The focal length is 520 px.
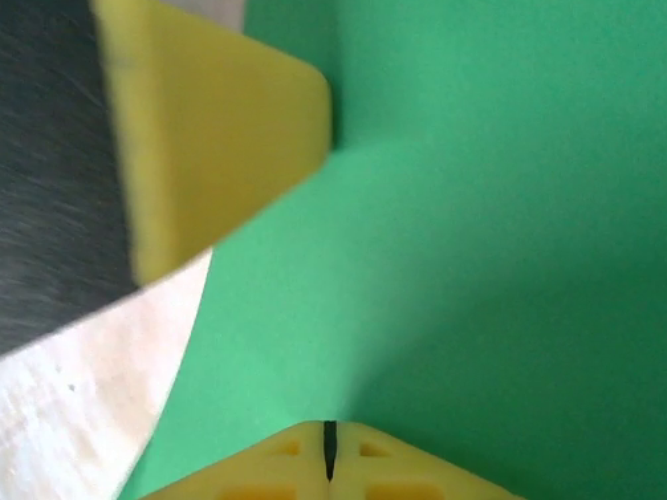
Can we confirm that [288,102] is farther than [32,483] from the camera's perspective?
No

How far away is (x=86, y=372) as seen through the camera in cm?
17.1

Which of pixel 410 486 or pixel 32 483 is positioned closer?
pixel 410 486

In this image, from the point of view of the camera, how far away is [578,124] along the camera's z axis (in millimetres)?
65

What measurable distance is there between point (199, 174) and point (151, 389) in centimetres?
9.8

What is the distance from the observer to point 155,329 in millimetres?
138

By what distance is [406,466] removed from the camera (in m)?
0.07

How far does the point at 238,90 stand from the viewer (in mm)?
69

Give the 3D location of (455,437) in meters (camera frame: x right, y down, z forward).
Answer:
(0.020, 0.031, 0.086)

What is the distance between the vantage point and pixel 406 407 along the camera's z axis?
0.298 ft

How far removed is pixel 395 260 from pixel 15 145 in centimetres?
5.6

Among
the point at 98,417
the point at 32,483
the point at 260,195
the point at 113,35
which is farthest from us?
the point at 32,483

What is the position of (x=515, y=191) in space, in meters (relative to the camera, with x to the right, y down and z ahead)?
(0.025, -0.008, 0.072)

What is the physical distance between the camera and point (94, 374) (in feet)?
0.55

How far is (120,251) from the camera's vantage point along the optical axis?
0.07m

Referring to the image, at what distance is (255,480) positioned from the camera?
0.07m

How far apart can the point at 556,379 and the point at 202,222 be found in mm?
54

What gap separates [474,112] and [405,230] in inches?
0.83

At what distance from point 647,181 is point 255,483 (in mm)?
63

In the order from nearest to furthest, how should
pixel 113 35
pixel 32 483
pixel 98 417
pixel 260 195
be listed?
1. pixel 113 35
2. pixel 260 195
3. pixel 98 417
4. pixel 32 483

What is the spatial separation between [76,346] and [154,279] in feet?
0.40

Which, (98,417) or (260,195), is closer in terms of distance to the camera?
(260,195)

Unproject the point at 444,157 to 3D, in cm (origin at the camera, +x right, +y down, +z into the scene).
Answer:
(1.6, -1.4, 7.7)
